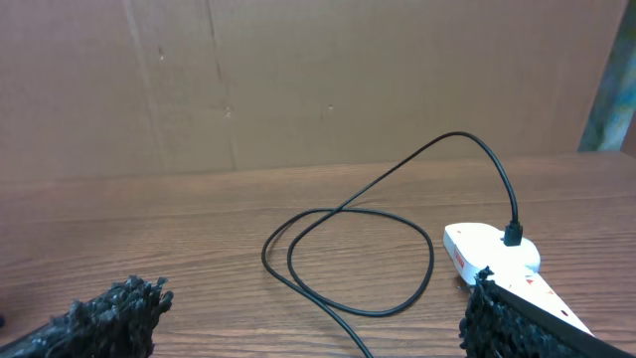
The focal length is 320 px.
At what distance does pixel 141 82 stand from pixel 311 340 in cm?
53.3

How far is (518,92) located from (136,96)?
2.286 ft

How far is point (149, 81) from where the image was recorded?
580mm

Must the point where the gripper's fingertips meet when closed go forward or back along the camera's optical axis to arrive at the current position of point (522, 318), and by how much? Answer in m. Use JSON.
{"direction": "back", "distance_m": 0.023}

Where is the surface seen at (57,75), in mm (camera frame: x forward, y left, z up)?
(578, 467, 185)

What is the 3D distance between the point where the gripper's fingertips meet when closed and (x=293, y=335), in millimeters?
228

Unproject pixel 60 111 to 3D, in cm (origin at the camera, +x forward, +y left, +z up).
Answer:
(60.6, 48.4, 12.5)

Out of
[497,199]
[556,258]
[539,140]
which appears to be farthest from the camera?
[539,140]

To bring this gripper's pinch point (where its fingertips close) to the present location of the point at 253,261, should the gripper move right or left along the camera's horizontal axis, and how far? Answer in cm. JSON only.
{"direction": "left", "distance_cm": 7.4}

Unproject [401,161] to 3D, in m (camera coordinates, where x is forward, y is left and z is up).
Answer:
(0.594, -0.160, 0.030)

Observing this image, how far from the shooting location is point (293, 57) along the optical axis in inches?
22.03

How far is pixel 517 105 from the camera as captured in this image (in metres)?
0.587

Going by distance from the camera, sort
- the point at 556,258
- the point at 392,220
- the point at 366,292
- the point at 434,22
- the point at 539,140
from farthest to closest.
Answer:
the point at 539,140
the point at 434,22
the point at 392,220
the point at 556,258
the point at 366,292

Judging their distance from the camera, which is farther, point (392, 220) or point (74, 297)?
point (392, 220)

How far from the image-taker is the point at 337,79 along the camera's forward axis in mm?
573

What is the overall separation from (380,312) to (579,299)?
19.2 cm

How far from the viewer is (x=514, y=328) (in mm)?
74

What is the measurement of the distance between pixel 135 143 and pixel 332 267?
48.4cm

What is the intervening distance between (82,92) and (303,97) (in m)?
0.408

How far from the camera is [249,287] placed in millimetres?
352

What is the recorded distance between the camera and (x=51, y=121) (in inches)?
24.20

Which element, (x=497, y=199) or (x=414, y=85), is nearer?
(x=497, y=199)

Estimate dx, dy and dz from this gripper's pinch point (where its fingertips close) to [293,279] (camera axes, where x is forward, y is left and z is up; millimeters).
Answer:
(264, 24, -79)

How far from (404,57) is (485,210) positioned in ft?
0.942

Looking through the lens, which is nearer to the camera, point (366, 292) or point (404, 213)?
point (366, 292)

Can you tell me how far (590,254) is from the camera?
362 mm

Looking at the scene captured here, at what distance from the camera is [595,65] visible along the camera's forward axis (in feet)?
1.821
